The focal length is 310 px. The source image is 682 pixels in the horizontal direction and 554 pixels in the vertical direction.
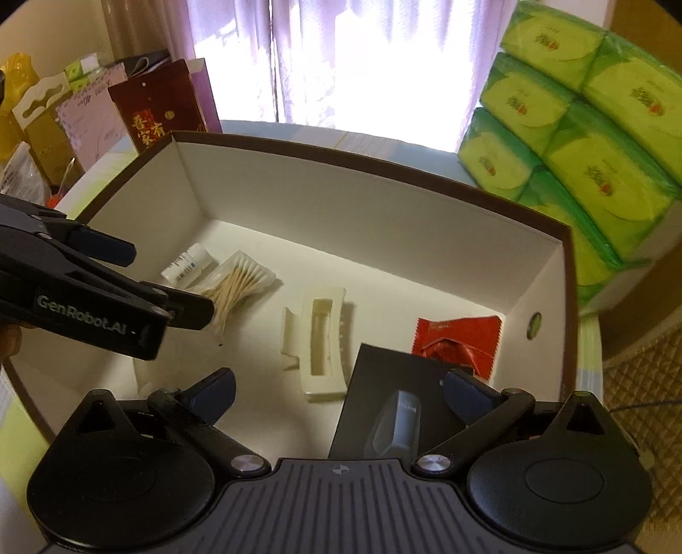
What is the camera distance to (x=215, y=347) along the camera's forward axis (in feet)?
0.821

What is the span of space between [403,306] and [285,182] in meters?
0.144

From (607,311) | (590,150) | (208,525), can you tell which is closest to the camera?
(208,525)

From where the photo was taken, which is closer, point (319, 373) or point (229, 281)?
point (319, 373)

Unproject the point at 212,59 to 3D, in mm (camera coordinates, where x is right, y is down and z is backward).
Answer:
(-575, -1054, -1055)

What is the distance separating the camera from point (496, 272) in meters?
0.227

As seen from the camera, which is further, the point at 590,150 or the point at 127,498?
the point at 590,150

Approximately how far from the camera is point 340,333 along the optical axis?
26.0 cm

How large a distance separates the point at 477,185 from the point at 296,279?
26.1 centimetres

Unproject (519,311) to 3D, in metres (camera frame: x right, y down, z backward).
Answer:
(0.144, 0.014, -0.228)

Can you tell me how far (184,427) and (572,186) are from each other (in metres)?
0.320

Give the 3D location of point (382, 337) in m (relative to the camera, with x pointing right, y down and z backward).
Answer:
(0.035, 0.035, -0.257)

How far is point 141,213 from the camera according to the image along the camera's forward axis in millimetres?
247

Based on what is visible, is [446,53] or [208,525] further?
[446,53]

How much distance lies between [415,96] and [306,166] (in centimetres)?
109.8

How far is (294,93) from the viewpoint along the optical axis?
1130mm

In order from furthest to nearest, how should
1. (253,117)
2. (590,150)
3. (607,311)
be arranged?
(253,117) → (607,311) → (590,150)

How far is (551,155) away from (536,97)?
0.066 meters

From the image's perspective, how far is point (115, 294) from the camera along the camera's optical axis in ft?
0.297

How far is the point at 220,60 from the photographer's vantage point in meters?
1.054

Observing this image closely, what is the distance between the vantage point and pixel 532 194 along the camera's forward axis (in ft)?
0.881

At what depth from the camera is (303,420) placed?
8.71 inches

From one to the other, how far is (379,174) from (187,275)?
18.7cm
